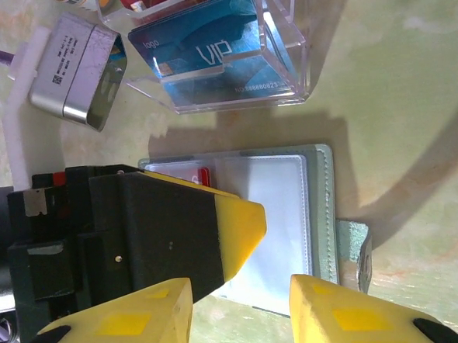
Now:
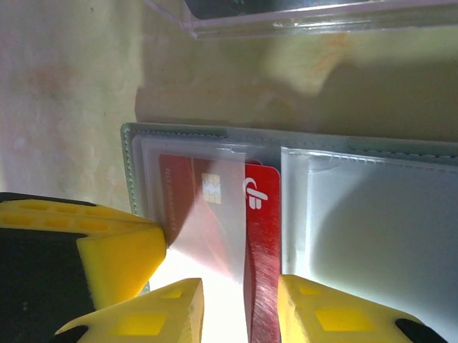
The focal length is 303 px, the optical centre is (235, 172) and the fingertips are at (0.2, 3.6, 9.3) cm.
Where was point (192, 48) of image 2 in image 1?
[176, 118]
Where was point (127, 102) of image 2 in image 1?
[143, 148]
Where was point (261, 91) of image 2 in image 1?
[207, 136]
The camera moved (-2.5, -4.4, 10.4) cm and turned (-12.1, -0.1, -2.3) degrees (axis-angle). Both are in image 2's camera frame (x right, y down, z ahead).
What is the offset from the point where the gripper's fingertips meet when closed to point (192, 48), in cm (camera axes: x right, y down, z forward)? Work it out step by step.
Match in image 1: (176, 118)
Lens distortion: small, but the shift is too small to rely on once the turn is undone
Estimated depth ≈ 10.9 cm
Right of the camera = (x − centre x) × depth / focal length = (192 − 235) × 10.9 / 303 = -1.5 cm
Down from the camera = (y − centre y) × depth / focal length = (48 − 172) × 10.9 / 303 = -4.5 cm
Offset = (right, down, depth) − fingertips = (-1.5, -4.5, 10.9) − (0.2, 3.6, 9.3) = (-1.7, -8.1, 1.6) cm
If I closed now, would that point be between the fingertips? no
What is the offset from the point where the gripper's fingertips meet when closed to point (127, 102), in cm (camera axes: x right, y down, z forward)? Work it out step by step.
Match in image 1: (143, 148)
Lens distortion: small
Without the rotation = (143, 148) rotated by (12.1, 0.1, 2.3) degrees = (142, 78)
Disparity in y = 78 − 102 = -24 px
Pixels from centre = 78 − 172 = -94 px
Depth = (focal length × move down − pixels from centre × move ahead) / disparity = (303 × (-4.4) − (-94) × 10.4) / (-24) = (-1333.2 − (-977.6)) / (-24) = -355.6 / (-24) = 14.8 cm
Right of the camera = (x − centre x) × depth / focal length = (127 − 235) × 14.8 / 303 = -5.3 cm
Down from the camera = (y − centre y) × depth / focal length = (102 − 172) × 14.8 / 303 = -3.4 cm
Offset = (right, down, depth) − fingertips = (-5.3, -3.4, 14.8) − (0.2, 3.6, 9.3) = (-5.5, -7.0, 5.5) cm
If I closed now, would that point be between the fingertips? no
